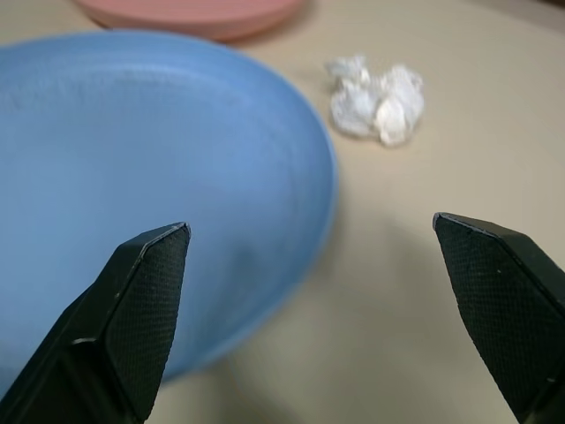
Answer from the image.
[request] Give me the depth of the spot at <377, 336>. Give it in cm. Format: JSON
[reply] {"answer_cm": 10.8}
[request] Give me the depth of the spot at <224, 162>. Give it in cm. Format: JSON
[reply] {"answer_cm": 16.6}
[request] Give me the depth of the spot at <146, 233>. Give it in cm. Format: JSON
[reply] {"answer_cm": 8.4}
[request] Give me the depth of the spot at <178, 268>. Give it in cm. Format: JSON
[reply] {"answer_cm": 9.2}
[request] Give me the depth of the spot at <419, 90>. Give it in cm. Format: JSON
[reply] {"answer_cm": 20.9}
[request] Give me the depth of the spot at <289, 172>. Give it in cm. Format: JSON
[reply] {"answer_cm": 15.8}
